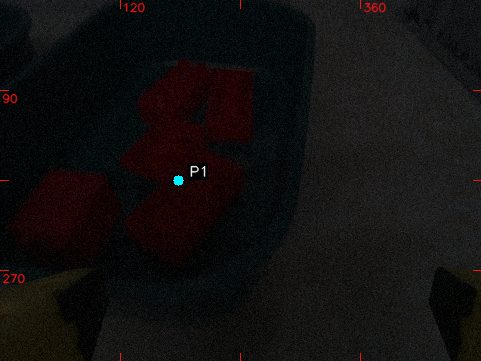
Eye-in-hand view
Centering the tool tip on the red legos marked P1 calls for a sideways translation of 2 inches left.
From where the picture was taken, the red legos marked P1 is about 8 inches away.
